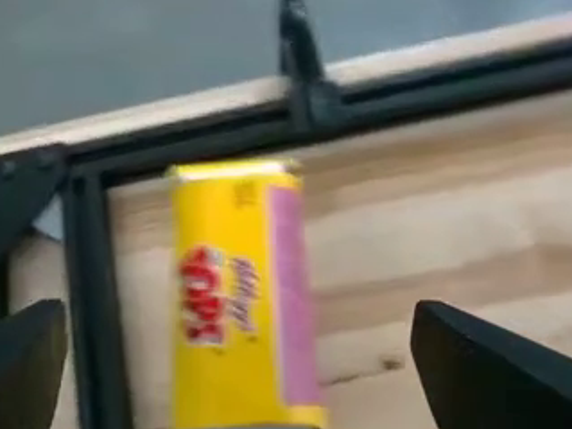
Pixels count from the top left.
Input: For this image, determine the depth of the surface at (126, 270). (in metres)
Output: 0.273
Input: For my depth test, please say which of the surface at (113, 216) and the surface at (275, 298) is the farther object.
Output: surface at (113, 216)
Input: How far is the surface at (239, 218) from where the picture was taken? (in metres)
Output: 0.145
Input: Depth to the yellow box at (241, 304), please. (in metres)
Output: 0.138
